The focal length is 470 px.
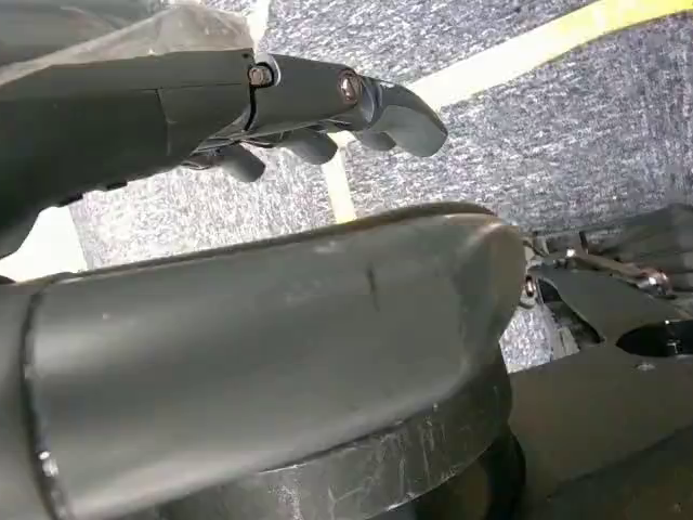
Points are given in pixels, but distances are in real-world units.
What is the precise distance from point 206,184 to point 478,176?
59.8 centimetres

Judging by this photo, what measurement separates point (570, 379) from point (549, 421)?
0.122 feet

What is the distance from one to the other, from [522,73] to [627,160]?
0.508 ft

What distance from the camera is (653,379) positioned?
179 mm

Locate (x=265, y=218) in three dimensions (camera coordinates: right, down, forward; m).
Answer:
(-0.160, -0.082, 0.907)

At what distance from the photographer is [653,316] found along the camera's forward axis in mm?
246

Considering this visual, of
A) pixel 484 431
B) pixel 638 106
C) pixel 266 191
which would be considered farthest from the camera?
pixel 266 191

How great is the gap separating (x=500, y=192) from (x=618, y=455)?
52.3 cm

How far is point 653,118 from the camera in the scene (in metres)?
0.512

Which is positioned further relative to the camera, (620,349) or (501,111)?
(501,111)

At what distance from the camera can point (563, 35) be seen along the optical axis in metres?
0.532

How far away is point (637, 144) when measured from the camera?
1.724 feet

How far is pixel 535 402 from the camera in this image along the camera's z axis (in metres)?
0.176

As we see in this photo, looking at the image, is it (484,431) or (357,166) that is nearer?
(484,431)

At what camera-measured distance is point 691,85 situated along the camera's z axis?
48.9cm

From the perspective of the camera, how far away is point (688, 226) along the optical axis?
51.2 centimetres

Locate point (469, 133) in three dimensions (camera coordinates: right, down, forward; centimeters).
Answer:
(16.0, -16.6, 62.5)

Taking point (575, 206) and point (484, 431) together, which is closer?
point (484, 431)

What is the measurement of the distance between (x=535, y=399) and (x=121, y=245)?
132.6cm

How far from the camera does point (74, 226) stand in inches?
56.62

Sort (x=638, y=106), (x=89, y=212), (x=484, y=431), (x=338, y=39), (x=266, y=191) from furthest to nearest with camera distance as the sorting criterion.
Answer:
(x=89, y=212) → (x=266, y=191) → (x=338, y=39) → (x=638, y=106) → (x=484, y=431)

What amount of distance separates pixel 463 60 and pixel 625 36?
6.80 inches

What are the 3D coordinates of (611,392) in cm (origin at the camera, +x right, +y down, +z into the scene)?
(9.5, 4.8, 17.3)
